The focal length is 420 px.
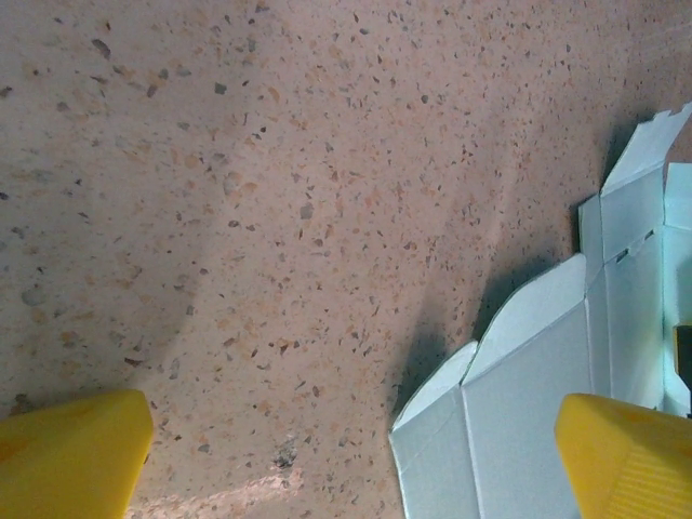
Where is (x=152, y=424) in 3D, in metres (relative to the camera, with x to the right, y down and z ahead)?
(-0.046, 0.040, 0.100)

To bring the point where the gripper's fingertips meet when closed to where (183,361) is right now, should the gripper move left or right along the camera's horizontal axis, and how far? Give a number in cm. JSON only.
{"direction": "left", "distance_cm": 4.1}

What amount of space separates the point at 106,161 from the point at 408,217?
0.093 metres

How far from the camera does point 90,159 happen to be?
0.289 feet

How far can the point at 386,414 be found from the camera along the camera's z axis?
0.486ft

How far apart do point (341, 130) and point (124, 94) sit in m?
0.059

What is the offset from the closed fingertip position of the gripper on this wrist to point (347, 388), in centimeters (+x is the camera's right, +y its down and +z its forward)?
(-0.1, 0.8, 4.3)

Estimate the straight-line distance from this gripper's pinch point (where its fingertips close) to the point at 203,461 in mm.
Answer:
45

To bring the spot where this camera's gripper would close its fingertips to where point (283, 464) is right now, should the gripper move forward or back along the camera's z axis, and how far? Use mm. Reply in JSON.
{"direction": "forward", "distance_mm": 30}

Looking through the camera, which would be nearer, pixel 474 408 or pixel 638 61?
pixel 474 408

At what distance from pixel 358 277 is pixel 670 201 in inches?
11.27

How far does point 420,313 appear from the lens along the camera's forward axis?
6.08 inches

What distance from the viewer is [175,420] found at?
0.103 metres

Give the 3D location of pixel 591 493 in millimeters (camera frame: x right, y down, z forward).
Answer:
(48, 46, 81)

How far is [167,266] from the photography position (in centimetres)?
9.9

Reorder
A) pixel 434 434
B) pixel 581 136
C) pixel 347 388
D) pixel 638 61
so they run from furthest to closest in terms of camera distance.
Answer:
1. pixel 638 61
2. pixel 581 136
3. pixel 434 434
4. pixel 347 388

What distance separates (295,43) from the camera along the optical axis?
11.5 centimetres

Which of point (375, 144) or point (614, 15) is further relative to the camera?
point (614, 15)

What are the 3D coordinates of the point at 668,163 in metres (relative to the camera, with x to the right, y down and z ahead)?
(0.236, -0.069, 0.304)

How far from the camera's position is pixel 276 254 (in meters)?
0.117

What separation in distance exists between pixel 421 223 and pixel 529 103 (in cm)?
8.7

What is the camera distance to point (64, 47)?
0.084m

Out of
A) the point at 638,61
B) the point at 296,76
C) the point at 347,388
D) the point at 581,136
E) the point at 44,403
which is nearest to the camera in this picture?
the point at 44,403

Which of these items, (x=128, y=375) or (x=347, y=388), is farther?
(x=347, y=388)

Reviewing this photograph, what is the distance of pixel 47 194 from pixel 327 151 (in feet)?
0.230

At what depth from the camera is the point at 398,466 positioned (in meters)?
0.154

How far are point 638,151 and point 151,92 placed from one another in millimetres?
273
